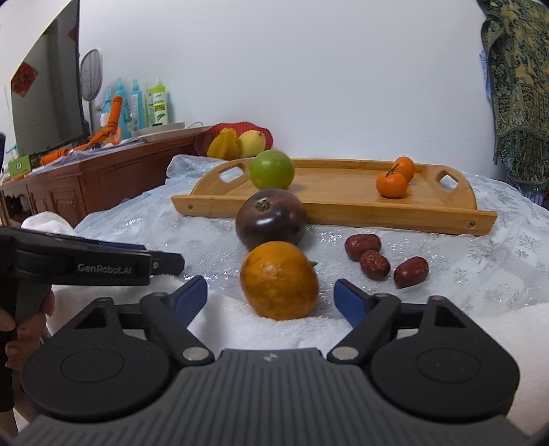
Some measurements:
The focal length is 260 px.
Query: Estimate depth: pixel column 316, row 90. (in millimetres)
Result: Roughly 699 millimetres.
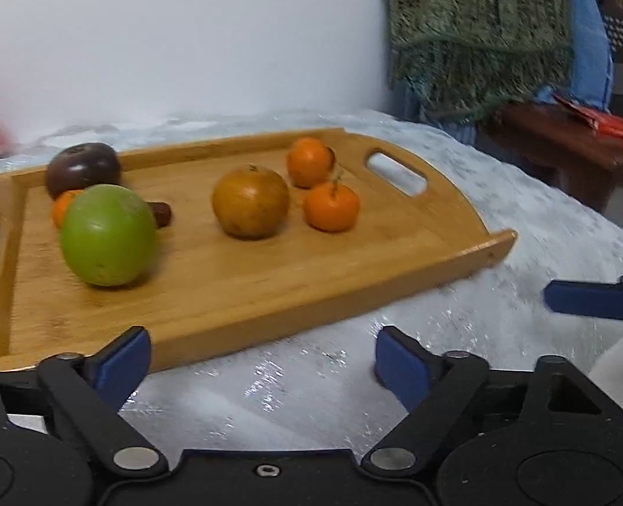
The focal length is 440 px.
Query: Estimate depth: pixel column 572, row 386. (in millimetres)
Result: Roughly 84 millimetres.
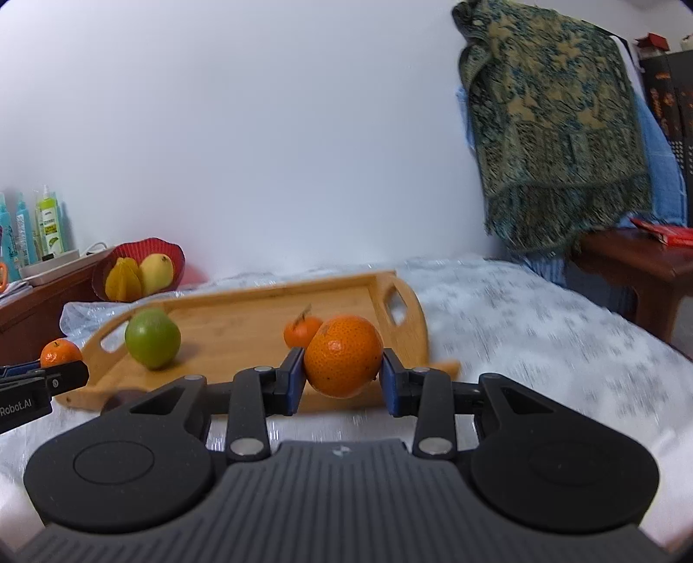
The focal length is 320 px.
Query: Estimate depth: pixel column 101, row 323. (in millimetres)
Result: Roughly 427 millimetres.
